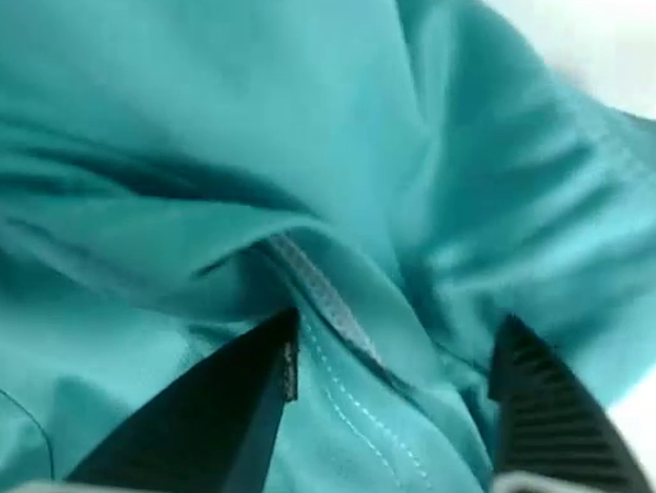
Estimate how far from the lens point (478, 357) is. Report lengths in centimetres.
14.0 centimetres
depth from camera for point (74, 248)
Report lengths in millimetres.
129 millimetres
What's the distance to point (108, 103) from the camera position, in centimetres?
12.2 centimetres
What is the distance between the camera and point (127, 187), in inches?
5.2 inches
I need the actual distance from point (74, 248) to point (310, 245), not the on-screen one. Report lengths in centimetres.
5.2 centimetres
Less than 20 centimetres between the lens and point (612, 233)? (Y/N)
Y
